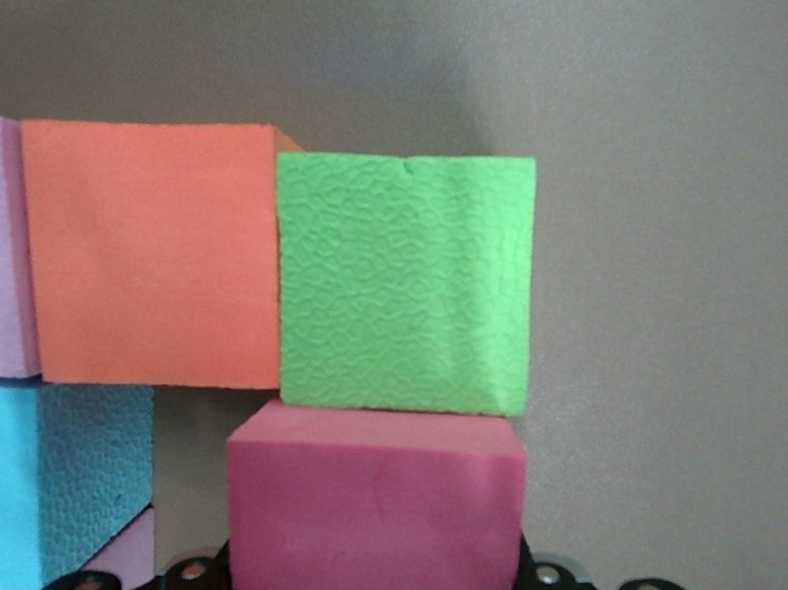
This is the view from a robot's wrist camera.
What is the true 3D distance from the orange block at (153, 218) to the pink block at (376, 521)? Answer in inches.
The orange block at (153, 218) and the pink block at (376, 521) are 3.3 inches apart.
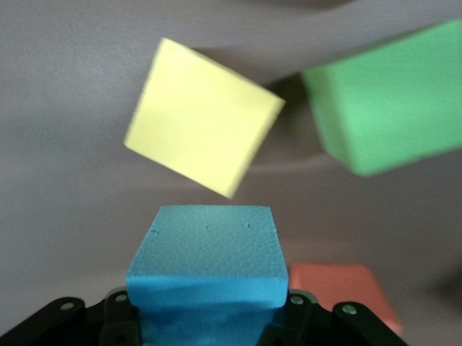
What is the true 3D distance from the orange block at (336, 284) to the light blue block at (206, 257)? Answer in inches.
The orange block at (336, 284) and the light blue block at (206, 257) are 6.0 inches apart.
